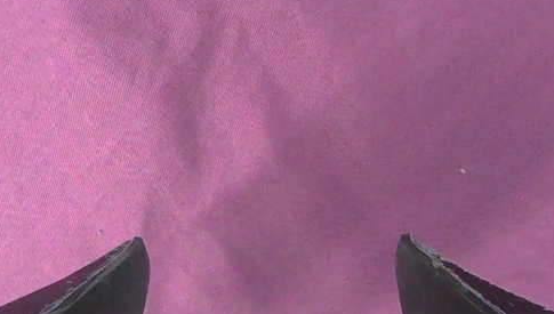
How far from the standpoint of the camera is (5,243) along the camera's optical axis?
0.592 feet

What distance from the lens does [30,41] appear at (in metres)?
0.16

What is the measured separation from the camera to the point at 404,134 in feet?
0.57

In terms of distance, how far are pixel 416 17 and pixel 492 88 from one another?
3.7 centimetres

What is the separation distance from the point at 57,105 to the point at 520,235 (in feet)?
0.57

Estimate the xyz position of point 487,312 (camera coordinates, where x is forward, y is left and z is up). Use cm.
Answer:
(8.7, -3.8, -2.8)

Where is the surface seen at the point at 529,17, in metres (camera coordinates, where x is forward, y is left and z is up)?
(0.165, -0.083, 0.045)

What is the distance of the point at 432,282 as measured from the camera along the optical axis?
4.48 inches

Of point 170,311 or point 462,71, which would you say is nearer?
point 462,71

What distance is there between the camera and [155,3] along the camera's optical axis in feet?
0.53

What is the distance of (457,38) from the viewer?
16.6 cm

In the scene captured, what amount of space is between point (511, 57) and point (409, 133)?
4.1 cm

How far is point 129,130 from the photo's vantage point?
17.1 centimetres

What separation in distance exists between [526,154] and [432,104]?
0.133 feet

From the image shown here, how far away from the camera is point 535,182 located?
181 mm

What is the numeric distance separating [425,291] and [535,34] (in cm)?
10.1

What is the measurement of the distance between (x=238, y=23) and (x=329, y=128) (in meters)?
0.05

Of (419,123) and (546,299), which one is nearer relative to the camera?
(419,123)

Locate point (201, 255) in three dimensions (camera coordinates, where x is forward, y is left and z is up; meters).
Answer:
(0.184, 0.028, -0.037)

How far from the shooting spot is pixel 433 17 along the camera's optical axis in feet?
0.54

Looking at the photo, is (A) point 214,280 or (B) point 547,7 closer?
(B) point 547,7
